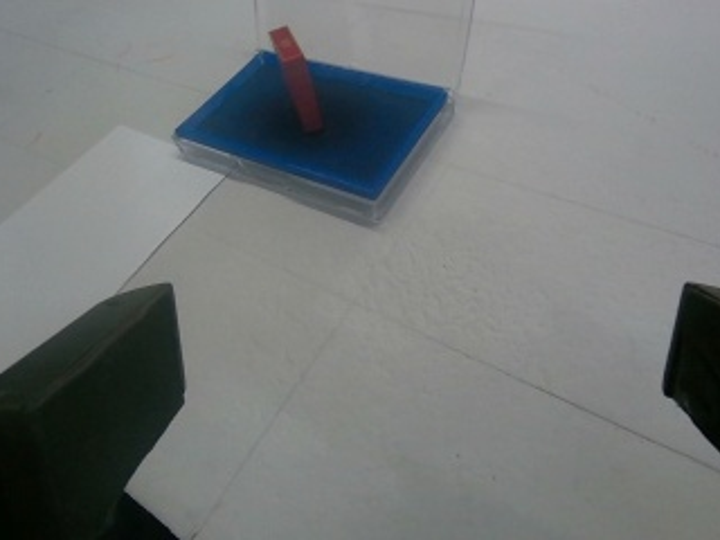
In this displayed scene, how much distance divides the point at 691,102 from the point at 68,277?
0.337 meters

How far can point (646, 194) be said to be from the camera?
222 mm

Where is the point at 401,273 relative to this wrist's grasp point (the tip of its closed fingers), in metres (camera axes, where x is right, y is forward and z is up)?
(0.006, 0.107, 0.005)

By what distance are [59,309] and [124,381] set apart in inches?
7.96

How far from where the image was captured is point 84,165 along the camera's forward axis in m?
0.305

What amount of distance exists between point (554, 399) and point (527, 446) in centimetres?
2.1

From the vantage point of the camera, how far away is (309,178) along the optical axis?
0.798 ft

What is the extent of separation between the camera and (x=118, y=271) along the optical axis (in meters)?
0.249

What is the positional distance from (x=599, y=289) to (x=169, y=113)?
277mm

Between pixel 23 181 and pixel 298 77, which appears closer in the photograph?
pixel 298 77

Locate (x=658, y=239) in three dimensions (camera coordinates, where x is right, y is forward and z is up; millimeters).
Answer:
(130, 208, 13)

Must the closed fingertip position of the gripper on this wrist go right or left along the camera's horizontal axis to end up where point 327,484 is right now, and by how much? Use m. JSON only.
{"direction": "left", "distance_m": 0.024}

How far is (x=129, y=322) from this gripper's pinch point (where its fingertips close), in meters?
0.060

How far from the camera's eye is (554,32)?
0.304 m

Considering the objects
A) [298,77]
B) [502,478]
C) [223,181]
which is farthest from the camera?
[223,181]

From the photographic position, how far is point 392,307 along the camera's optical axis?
20.9cm

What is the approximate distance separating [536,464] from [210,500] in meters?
0.116

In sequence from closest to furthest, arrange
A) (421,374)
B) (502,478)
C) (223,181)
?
(502,478), (421,374), (223,181)

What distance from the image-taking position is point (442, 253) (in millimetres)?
222

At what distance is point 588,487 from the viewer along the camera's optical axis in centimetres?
15.8

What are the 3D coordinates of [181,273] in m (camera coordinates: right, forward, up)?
(-0.087, 0.241, -0.002)

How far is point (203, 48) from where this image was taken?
1.187ft

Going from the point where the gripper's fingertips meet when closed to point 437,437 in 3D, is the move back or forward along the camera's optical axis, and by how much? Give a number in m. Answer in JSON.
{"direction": "forward", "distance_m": 0.064}

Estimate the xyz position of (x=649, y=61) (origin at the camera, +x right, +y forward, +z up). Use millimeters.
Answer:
(167, 275, 121)

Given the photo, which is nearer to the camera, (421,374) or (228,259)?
(421,374)

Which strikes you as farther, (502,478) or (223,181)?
(223,181)

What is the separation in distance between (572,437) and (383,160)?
14.7 cm
